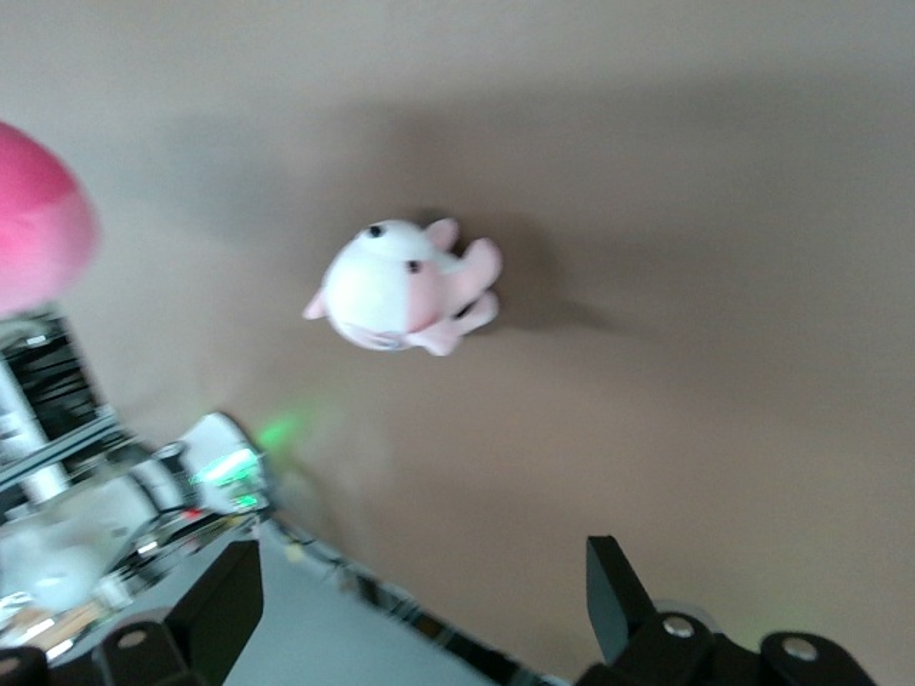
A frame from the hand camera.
Compute the distance from the fingertips to the small pale pink-and-white plush animal. Give it in mm.
Answer:
310mm
